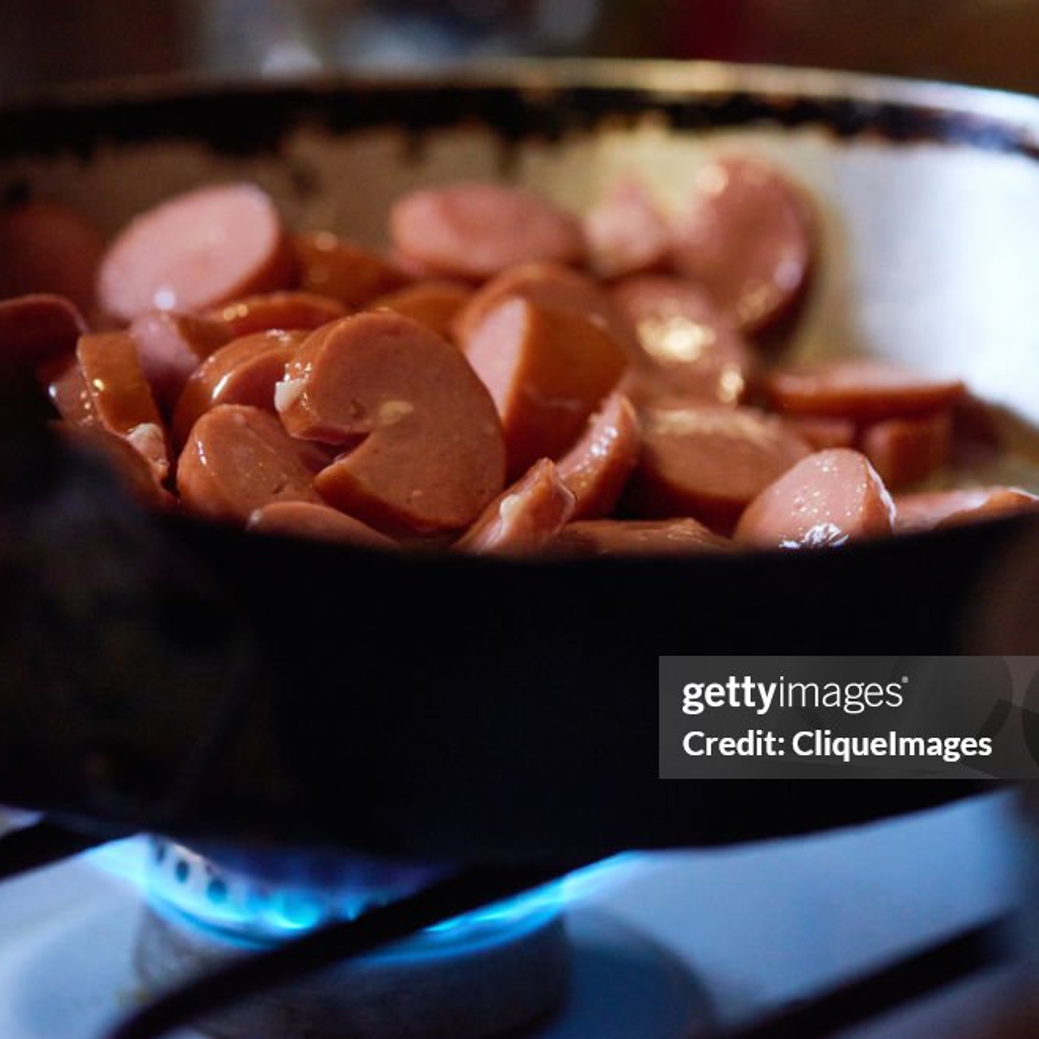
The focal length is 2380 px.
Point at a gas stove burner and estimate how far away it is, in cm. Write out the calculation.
Position in the image: (363, 990)
Opposite edges: (144, 919), (566, 990)
Span in the image = √((566 - 144)² + (990 - 919)²) = 428 px
Physical span ≈ 7.2 cm
Depth = focal length × physical span / span in the image = 2380 × 7.2 / 428 = 40.0 cm
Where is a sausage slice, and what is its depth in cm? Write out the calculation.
Position in the image: (394, 423)
Opposite edges: (312, 333), (478, 514)
Span in the image = √((478 - 312)² + (514 - 333)²) = 246 px
Physical span ≈ 3.9 cm
Depth = focal length × physical span / span in the image = 2380 × 3.9 / 246 = 37.7 cm
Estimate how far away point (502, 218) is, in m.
0.518
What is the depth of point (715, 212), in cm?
53.6
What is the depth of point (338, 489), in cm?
37.0
